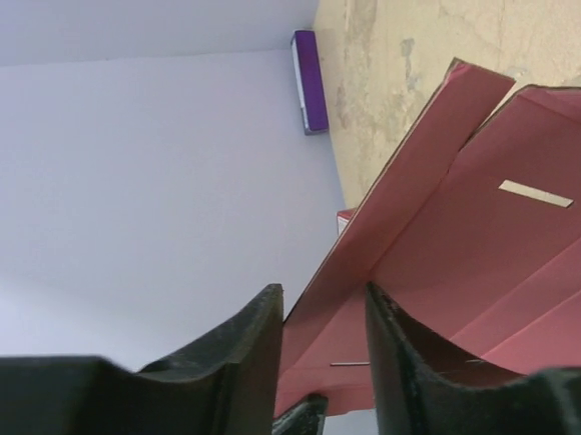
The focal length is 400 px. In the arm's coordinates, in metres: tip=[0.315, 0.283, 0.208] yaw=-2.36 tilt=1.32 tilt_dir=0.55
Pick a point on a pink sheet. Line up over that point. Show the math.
Pink sheet: pixel (526, 280)
Going straight down, the gripper lands at: (348, 289)
Gap right in the picture ≈ 0.004 m
Gap up in the picture ≈ -0.010 m, after correcting for the viewing angle (in raw pixels, the point is above the landing spot)
Picture right, in the arm's axes = (cos(yaw), sin(yaw)) = (cos(-2.36), sin(-2.36)) = (-0.710, -0.704)
Picture up, in the arm's axes = (-sin(yaw), cos(yaw)) = (0.704, -0.710)
Move = gap right * picture right + gap up * picture up = 0.004 * (-0.710, -0.704) + (-0.010) * (0.704, -0.710) = (-0.010, 0.004) m
New position = tip + move = (0.315, 0.283) + (-0.010, 0.004) = (0.305, 0.287) m
Length of the move = sqrt((-0.010)^2 + 0.004^2) = 0.011 m
Lined up before the move (within 0.02 m)? 0.011 < 0.02, so yes
